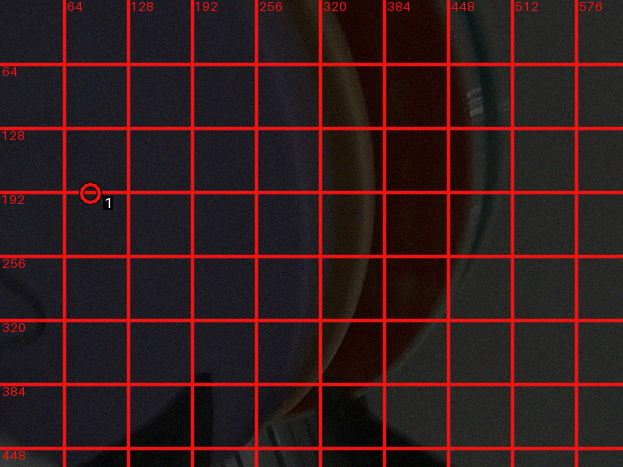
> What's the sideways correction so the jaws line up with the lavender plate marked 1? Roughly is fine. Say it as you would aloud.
left by fifty-three millimetres
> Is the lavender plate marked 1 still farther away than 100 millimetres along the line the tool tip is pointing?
no
